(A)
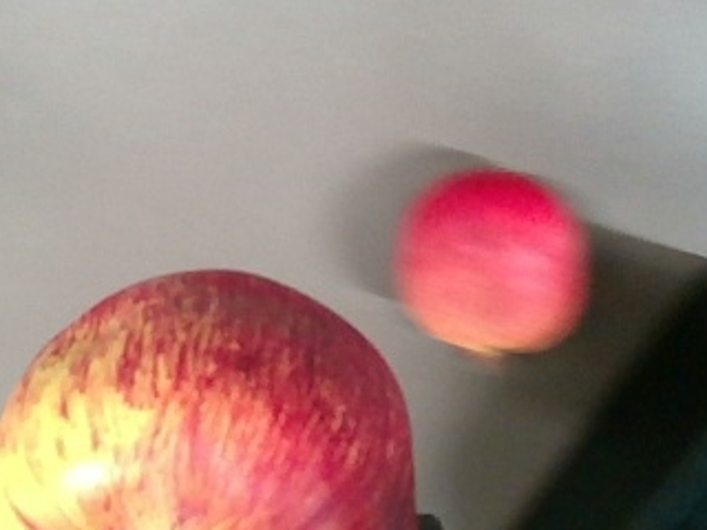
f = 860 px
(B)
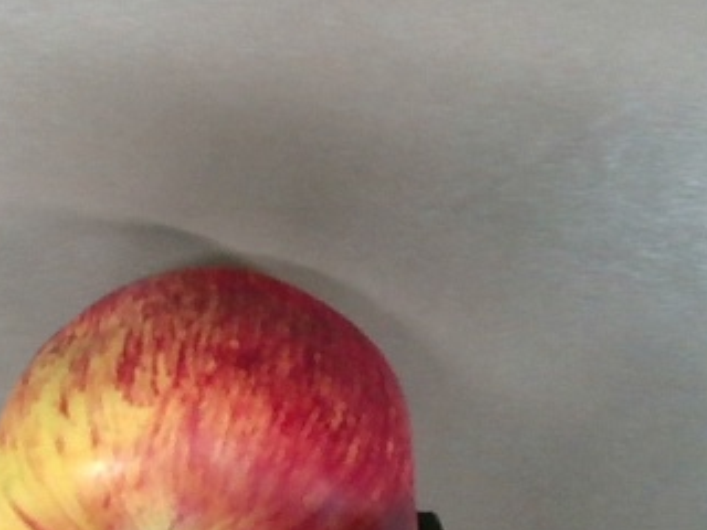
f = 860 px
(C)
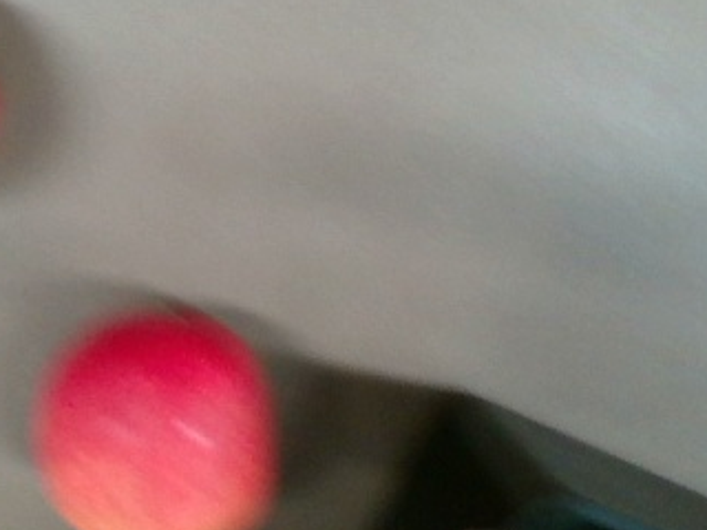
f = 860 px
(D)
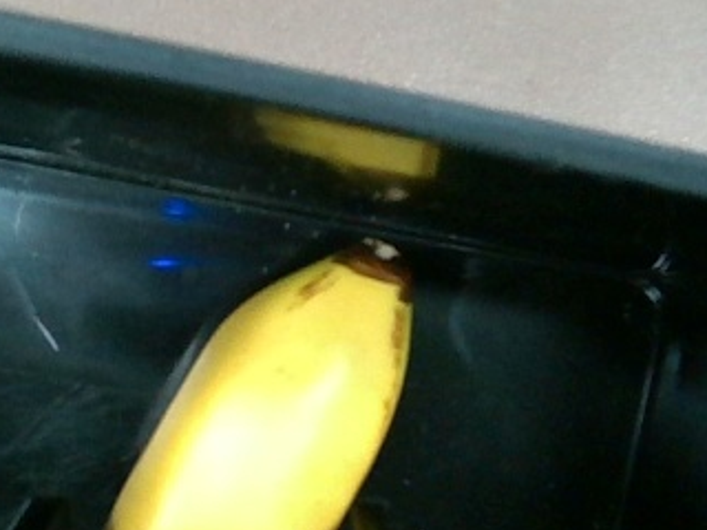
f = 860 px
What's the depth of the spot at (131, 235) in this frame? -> roughly 16.6 cm
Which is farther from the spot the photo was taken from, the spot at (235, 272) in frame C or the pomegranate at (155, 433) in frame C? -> the spot at (235, 272) in frame C
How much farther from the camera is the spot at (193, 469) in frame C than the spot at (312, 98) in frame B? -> 8.5 cm
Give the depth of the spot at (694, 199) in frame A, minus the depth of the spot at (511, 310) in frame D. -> 22.4 cm
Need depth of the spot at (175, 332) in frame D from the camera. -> roughly 16.9 cm
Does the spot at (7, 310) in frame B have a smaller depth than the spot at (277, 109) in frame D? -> no
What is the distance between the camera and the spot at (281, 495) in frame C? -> roughly 32.9 cm
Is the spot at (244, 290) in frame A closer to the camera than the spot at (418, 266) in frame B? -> yes
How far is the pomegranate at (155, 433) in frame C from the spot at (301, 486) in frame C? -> roughly 10.2 cm
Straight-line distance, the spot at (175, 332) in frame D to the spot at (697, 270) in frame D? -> roughly 10.1 cm
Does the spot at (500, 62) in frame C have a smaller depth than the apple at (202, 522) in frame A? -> no
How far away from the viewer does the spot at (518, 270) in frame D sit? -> roughly 18.0 cm
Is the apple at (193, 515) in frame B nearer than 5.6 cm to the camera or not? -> no
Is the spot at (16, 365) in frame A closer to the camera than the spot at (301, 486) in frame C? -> no
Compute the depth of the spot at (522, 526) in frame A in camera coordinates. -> roughly 44.7 cm
